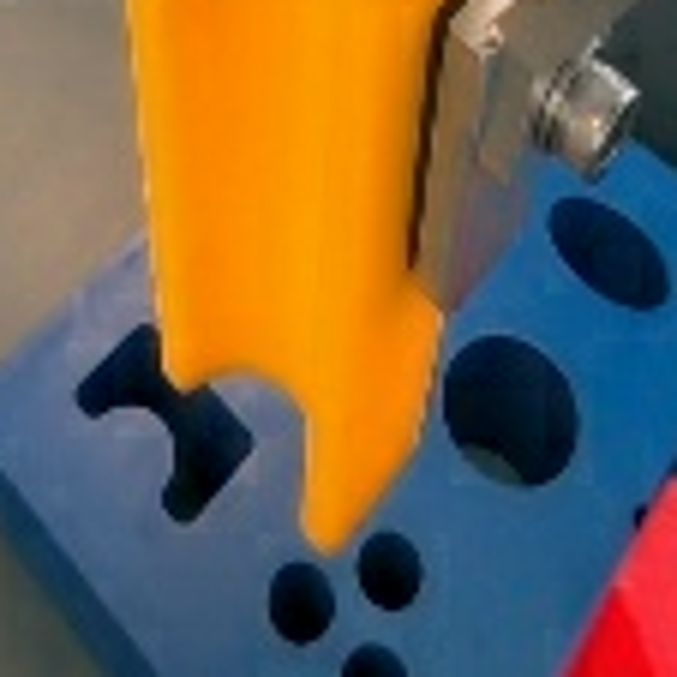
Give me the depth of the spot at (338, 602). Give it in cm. 26.1 cm.
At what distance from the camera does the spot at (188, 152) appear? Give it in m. Approximately 0.155 m.
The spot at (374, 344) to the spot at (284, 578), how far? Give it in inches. Around 5.2 in.
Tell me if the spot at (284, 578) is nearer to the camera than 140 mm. no
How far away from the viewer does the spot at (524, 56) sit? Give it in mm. About 107 mm from the camera.
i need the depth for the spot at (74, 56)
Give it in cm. Around 42.3 cm.
